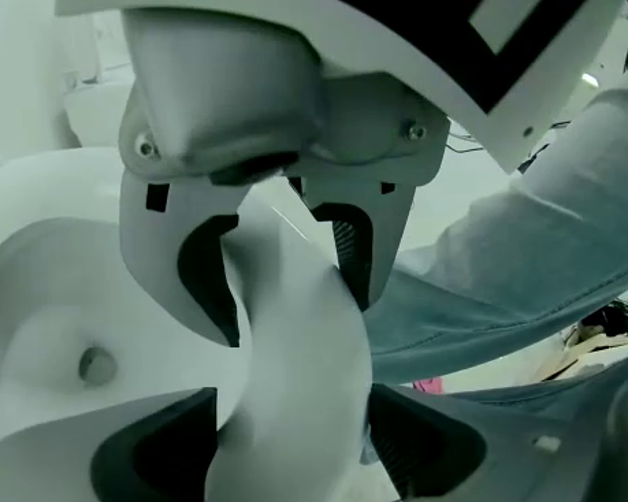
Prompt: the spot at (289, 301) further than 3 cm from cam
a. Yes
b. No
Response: a

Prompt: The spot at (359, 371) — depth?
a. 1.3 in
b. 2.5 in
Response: b

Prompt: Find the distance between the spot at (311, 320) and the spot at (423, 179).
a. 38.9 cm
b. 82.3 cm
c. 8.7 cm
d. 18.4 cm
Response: c

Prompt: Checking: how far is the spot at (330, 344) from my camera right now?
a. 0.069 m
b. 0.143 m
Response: a

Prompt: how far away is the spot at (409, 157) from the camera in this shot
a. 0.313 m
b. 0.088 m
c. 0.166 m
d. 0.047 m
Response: b

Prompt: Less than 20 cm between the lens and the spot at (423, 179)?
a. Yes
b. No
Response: a

